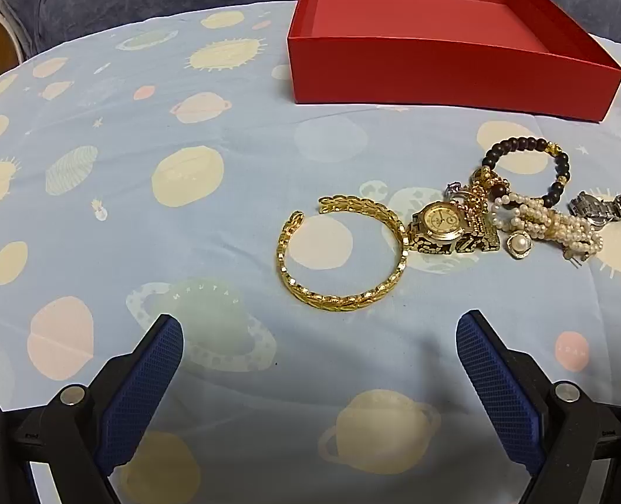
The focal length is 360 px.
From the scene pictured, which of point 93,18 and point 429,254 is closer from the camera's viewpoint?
point 429,254

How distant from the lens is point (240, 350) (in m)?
0.143

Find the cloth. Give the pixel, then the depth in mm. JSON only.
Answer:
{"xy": [143, 237], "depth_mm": 177}

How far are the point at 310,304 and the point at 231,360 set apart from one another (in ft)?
0.132

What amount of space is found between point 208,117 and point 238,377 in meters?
0.169

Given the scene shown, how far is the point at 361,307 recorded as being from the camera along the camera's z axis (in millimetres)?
149

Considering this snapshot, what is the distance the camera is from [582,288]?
0.142 m

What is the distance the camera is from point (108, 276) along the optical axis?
0.166 metres

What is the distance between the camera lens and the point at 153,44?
0.305 m

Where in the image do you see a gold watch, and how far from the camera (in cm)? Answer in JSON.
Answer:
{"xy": [442, 225], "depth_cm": 15.3}

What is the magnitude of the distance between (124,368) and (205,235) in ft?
0.322

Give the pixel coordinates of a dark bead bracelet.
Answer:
(530, 172)

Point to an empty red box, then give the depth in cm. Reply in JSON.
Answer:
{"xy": [448, 73], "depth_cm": 19.4}

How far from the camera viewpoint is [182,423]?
0.127 meters

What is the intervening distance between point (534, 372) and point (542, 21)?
1.179 feet

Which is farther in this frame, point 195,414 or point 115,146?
point 115,146

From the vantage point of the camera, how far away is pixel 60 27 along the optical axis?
2.337 ft

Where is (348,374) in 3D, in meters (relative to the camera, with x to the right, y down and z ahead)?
(0.015, 0.047, 0.135)

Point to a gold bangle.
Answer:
[343, 254]

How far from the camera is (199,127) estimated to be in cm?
22.0

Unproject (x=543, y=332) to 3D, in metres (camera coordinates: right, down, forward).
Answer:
(0.102, 0.038, 0.134)

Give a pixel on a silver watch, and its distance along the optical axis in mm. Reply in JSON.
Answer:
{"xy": [607, 205], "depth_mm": 160}

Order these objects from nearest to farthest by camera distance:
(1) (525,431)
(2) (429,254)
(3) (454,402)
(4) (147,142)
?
(1) (525,431) → (3) (454,402) → (2) (429,254) → (4) (147,142)
